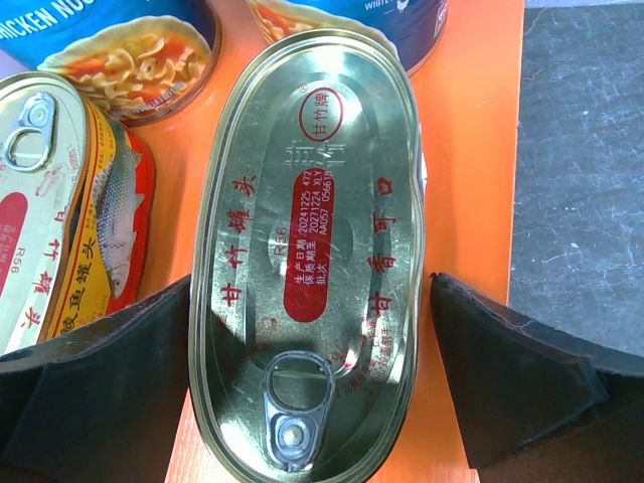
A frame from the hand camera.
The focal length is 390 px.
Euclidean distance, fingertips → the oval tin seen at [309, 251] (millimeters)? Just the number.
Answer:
29
